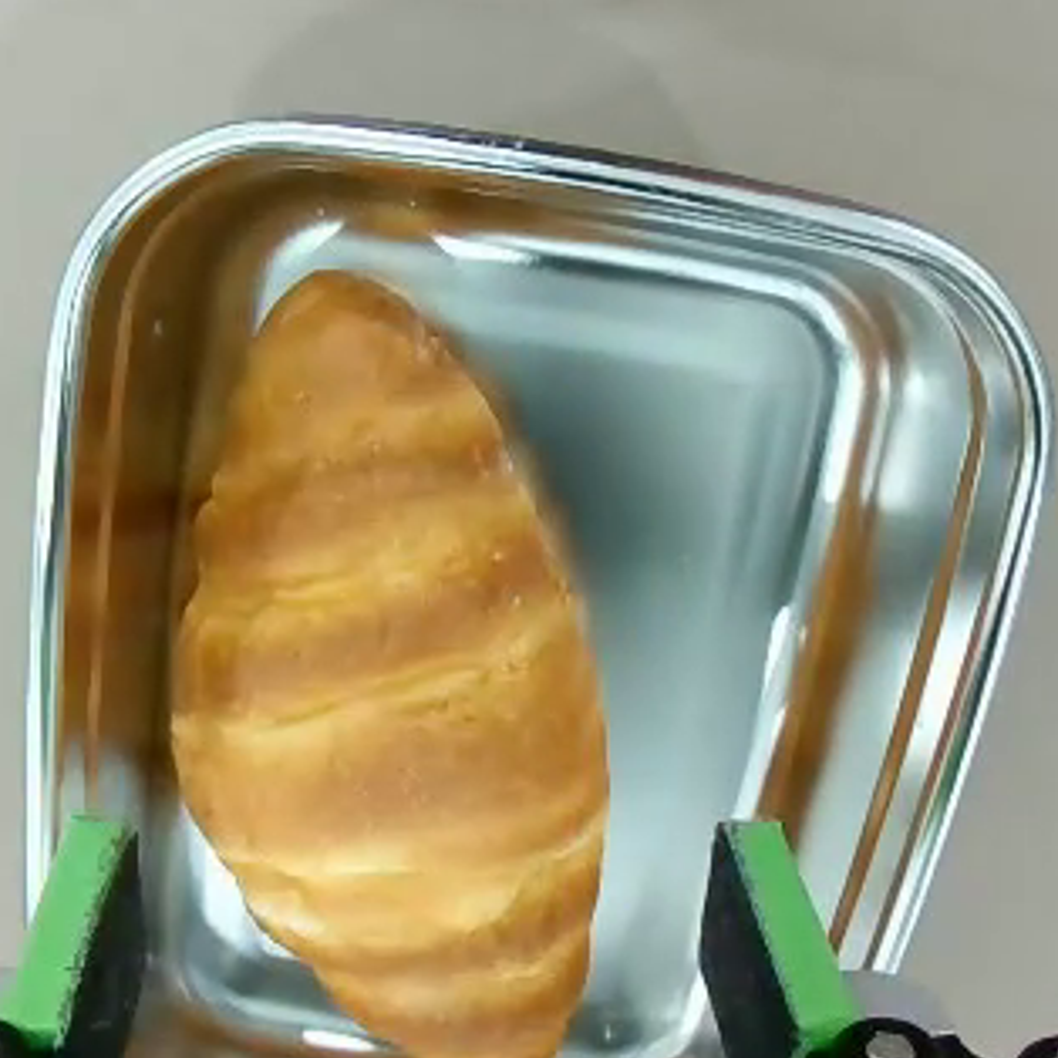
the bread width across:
6.4 centimeters
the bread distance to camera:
17.2 centimeters
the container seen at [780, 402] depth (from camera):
19.5 centimeters
